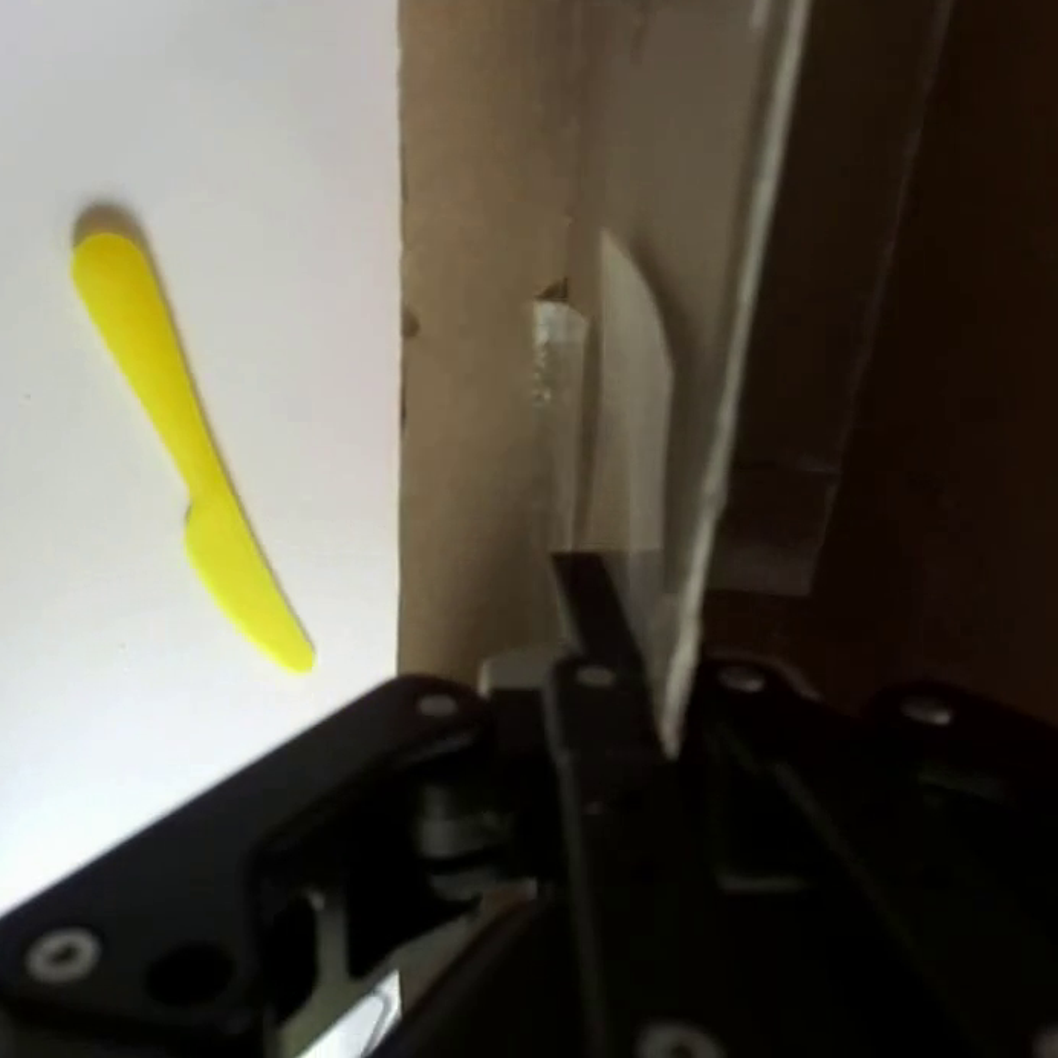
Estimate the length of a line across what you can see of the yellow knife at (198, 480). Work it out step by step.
Actual size ≈ 17.0 cm
Edge pixels: (88, 211), (273, 662)
Size in pixels = √((273 − 88)² + (662 − 211)²) = 487 px
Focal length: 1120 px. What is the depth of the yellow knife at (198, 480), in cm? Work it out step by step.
Depth = focal length × actual size ÷ size in pixels = 1120 × 17.0 ÷ 487 = 39.1 cm
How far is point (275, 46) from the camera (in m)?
0.32
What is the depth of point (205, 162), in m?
0.33
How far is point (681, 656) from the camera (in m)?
0.12
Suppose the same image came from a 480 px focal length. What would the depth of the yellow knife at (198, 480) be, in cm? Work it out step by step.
Depth = focal length × actual size ÷ size in pixels = 480 × 17.0 ÷ 487 = 16.8 cm
